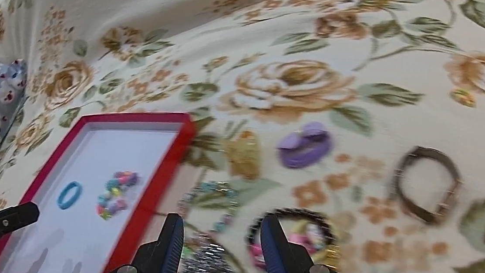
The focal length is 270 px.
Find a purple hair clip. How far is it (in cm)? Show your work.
Pixel: (304, 145)
Edges: (296, 132), (314, 163)
Span in the image = sqrt((314 - 296)^2 + (163 - 132)^2) = 36 px
Actual span ≈ 3.1 cm
Depth = focal length * actual span / span in the image = 270 * 3.1 / 36 = 23.2 cm
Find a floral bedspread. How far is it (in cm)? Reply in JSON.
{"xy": [300, 27], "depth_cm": 37.1}
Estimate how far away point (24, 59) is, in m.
0.642
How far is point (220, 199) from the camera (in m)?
0.240
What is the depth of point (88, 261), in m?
0.237
